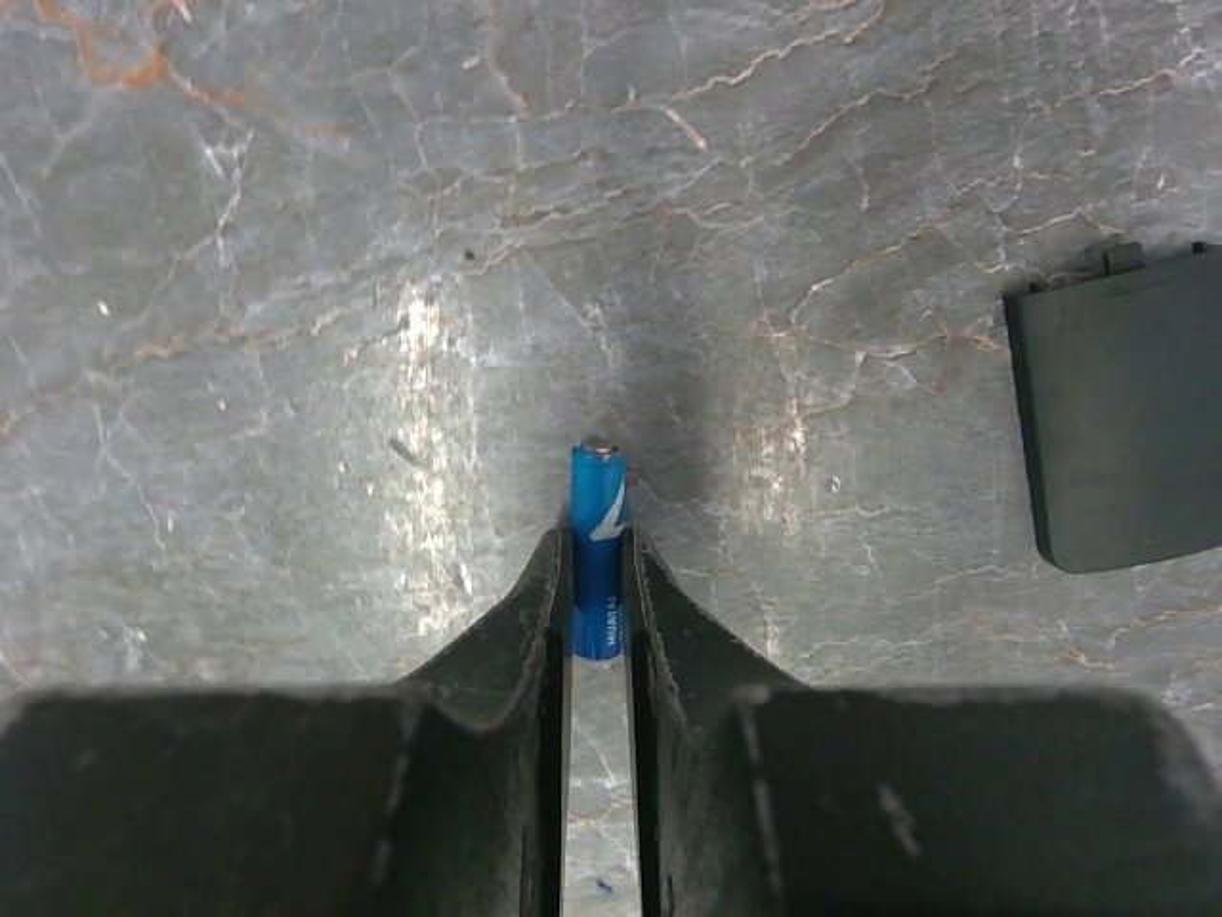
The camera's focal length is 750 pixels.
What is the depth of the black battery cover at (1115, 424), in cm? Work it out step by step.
True size ≈ 6.0 cm
Opposite edges: (1111, 249), (1119, 568)
Size in the image = √((1119 - 1111)² + (568 - 249)²) = 319 px
Distance from the camera = focal length × true size / size in the image = 750 × 6.0 / 319 = 14.1 cm
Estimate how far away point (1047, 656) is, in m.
0.15
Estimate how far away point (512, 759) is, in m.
0.05
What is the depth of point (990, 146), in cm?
13.3
